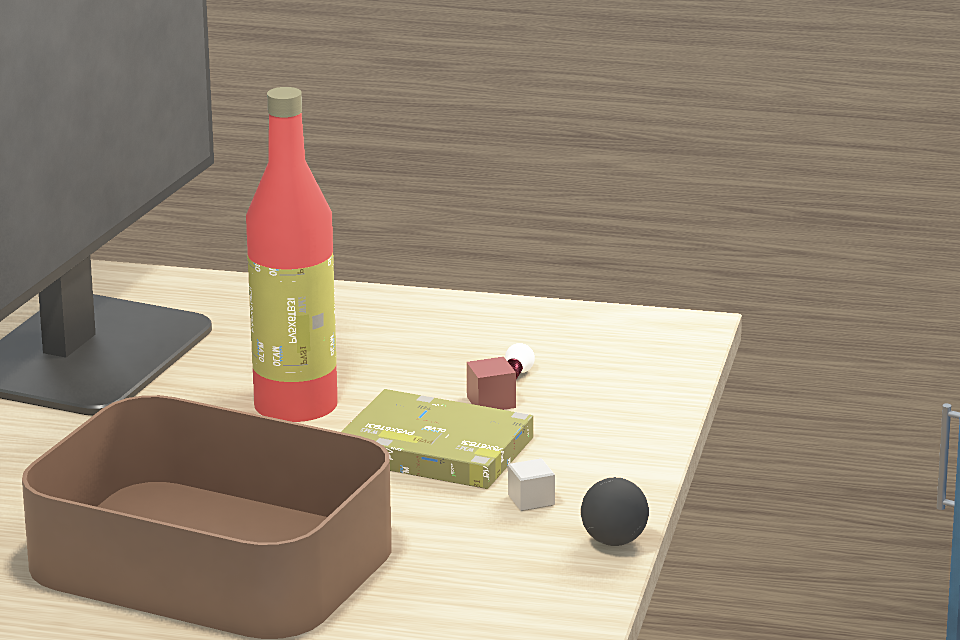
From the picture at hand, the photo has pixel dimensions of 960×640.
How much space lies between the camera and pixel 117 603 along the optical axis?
2.534m

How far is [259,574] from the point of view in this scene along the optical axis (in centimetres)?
246.1

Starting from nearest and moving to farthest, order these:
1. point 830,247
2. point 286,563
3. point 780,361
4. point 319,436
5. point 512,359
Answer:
point 286,563
point 319,436
point 512,359
point 780,361
point 830,247

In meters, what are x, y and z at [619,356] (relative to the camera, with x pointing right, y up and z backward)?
(0.131, -0.034, -2.949)

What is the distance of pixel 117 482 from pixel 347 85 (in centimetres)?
361.7

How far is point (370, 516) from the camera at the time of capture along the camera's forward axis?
2555 mm

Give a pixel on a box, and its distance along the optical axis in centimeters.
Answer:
[444,436], 275.2 centimeters

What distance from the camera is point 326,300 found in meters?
2.800

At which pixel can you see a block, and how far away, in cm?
(531, 484), 266.5 cm

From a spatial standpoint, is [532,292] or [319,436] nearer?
[319,436]

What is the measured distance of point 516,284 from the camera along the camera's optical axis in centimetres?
538.4

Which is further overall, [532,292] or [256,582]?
[532,292]

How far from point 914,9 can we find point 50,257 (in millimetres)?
4060

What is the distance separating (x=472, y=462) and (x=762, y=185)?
3.137 metres

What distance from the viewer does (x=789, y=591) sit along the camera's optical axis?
174.03 inches

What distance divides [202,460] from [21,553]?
180 mm

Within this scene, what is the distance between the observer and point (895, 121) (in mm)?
6064

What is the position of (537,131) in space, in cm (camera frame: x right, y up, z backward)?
(11.0, 36.1, -603.3)

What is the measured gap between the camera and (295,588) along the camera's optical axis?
8.108 ft
